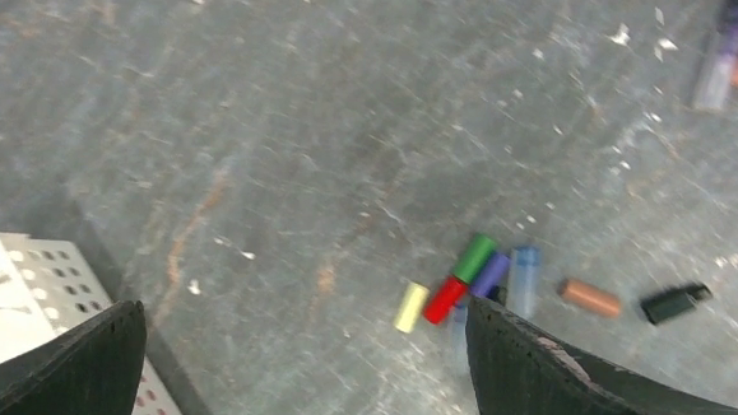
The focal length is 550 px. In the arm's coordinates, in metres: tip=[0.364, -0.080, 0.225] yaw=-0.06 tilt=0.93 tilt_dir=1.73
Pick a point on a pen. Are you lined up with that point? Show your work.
Pen: pixel (716, 73)
Going straight down, the gripper lands at: (399, 275)
Error right in the picture ≈ 0.179 m
Error up in the picture ≈ 0.115 m
Picture right, in the arm's axes = (cos(yaw), sin(yaw)) = (cos(-0.06), sin(-0.06)) = (0.998, -0.060)
Picture up, in the arm's axes = (-sin(yaw), cos(yaw)) = (0.060, 0.998)
Move = error right * picture right + error up * picture up = 0.179 * (0.998, -0.060) + 0.115 * (0.060, 0.998) = (0.186, 0.104) m
Goal = tip + move = (0.364, -0.080) + (0.186, 0.104) = (0.550, 0.024) m
Length of the move = sqrt(0.186^2 + 0.104^2) = 0.213 m
Lined up (within 0.02 m)? 0.213 >= 0.02, so no
